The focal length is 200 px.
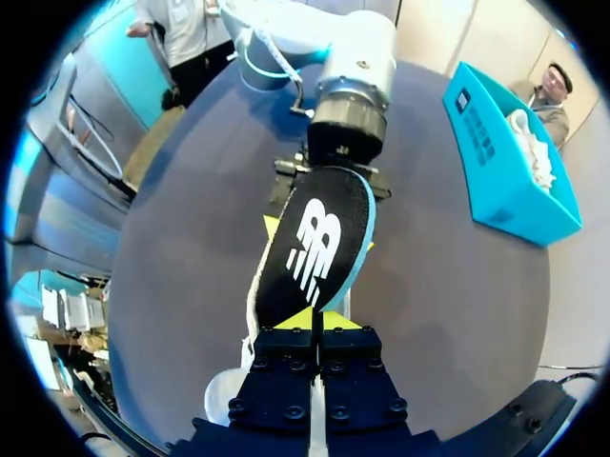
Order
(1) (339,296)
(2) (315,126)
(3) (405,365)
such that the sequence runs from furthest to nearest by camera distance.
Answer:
(3) (405,365), (2) (315,126), (1) (339,296)

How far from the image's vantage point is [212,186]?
28.3 cm

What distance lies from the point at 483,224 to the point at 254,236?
0.375m

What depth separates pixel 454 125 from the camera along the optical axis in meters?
0.324

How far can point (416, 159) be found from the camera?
0.300 m

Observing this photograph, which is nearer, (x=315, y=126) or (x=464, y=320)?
(x=315, y=126)

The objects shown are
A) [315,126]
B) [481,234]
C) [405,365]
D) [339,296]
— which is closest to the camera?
[339,296]

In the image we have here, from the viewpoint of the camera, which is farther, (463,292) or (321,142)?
(463,292)

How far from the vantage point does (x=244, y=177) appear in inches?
11.29

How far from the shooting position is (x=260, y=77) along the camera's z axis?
9.20 inches

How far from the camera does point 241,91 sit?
1.201ft

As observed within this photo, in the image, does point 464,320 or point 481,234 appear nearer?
point 464,320

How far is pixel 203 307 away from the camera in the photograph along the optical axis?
0.749ft

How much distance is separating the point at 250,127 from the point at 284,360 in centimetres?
37.4

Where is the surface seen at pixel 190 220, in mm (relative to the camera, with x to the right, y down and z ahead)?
(-199, -21, 266)

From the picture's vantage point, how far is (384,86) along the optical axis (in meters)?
0.175

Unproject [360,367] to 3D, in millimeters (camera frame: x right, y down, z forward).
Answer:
(16, 52, 64)

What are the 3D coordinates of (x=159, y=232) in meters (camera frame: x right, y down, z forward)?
(-0.267, -0.002, 0.260)

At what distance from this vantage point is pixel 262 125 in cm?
32.3

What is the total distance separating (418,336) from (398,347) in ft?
0.102

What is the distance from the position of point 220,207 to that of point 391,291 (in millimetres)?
266

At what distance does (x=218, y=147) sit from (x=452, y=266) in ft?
1.426

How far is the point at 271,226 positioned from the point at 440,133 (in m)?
0.385
